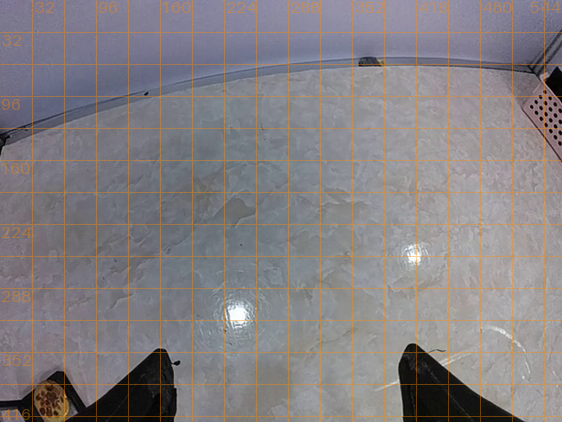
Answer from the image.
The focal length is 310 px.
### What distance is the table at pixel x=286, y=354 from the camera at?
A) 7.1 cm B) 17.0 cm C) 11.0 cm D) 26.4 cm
D

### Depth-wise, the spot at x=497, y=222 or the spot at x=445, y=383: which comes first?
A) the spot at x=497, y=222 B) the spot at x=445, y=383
B

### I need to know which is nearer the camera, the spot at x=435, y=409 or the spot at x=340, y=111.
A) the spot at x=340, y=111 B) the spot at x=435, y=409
B

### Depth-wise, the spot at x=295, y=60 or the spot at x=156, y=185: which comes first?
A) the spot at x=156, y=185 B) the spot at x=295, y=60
A

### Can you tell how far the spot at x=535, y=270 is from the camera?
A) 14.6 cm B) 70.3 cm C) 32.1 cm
C

